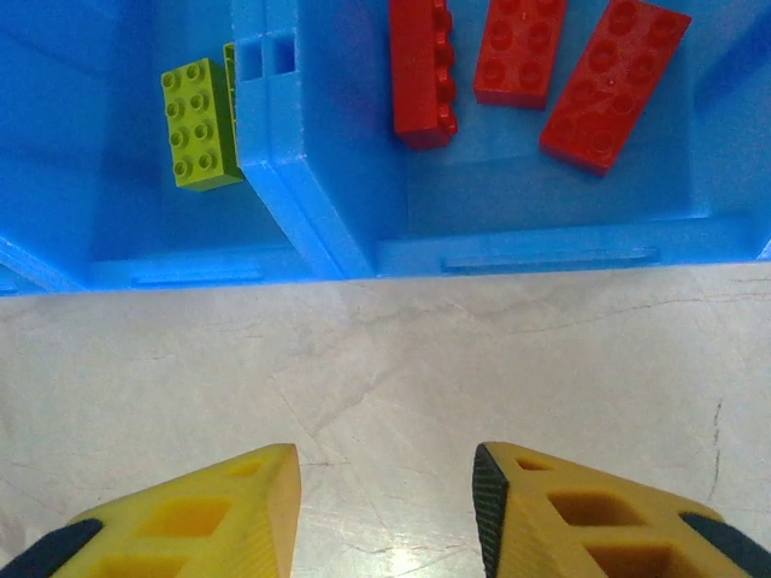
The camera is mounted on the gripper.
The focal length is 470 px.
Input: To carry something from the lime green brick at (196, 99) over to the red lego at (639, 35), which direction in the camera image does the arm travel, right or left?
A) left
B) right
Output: B
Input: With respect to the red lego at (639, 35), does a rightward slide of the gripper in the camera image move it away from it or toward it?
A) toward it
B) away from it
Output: A
